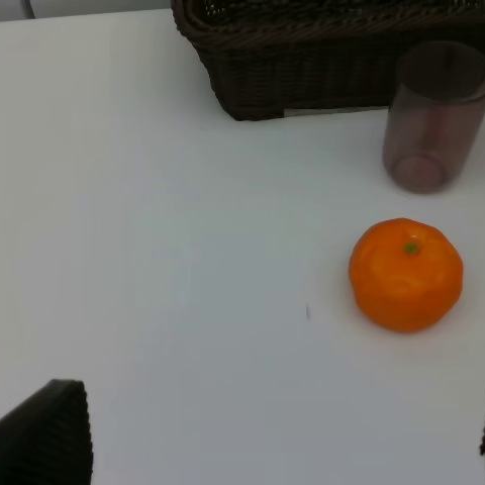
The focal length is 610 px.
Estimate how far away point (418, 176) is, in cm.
48.3
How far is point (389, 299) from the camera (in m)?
0.394
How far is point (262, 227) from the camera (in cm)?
48.0
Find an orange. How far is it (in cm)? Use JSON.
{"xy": [406, 274], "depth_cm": 39.2}
